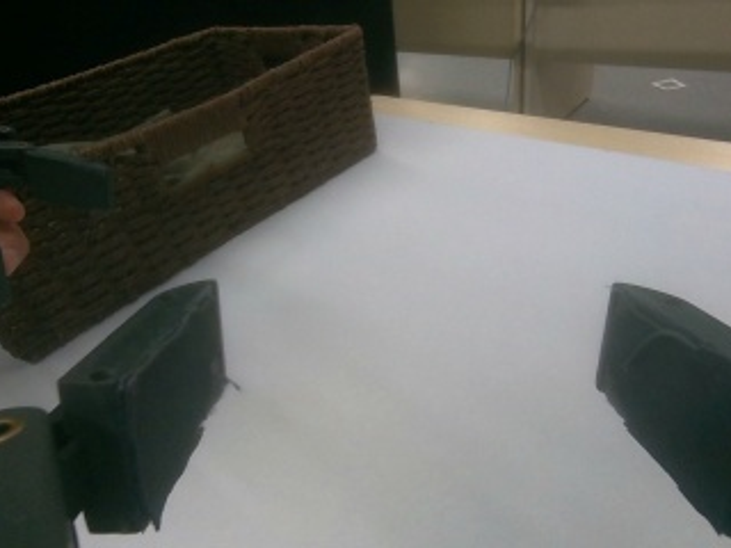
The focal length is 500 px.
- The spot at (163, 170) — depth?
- 37.0 centimetres
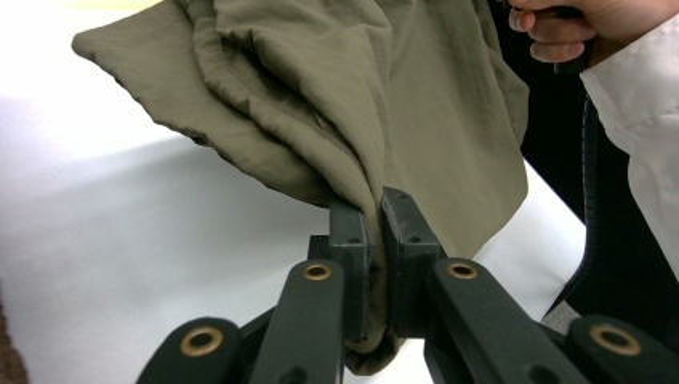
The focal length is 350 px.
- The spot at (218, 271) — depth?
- 26.4 centimetres
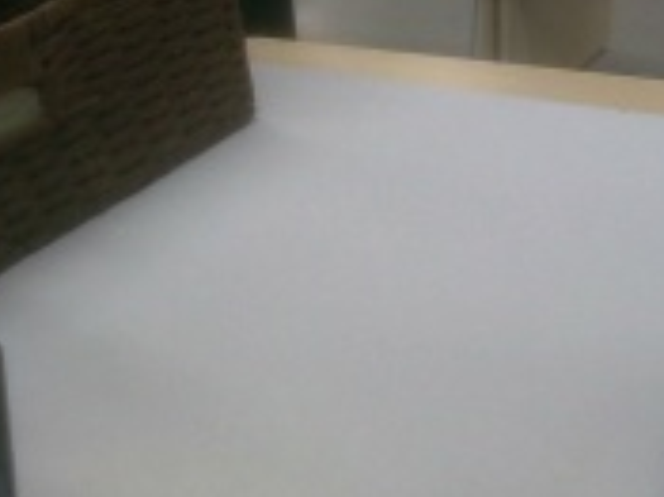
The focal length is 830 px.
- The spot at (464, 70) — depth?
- 62.9 centimetres
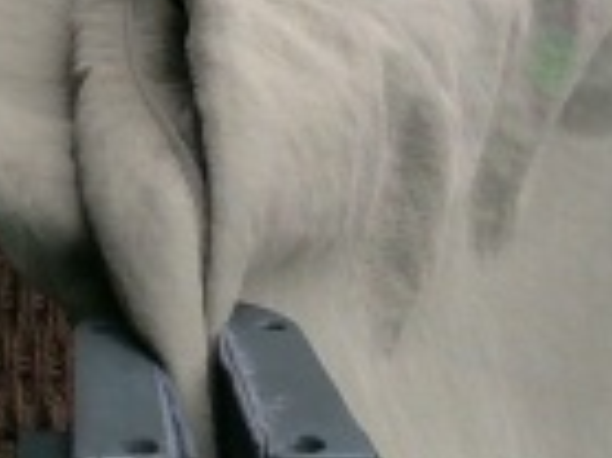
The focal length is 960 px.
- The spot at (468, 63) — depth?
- 19.8 centimetres
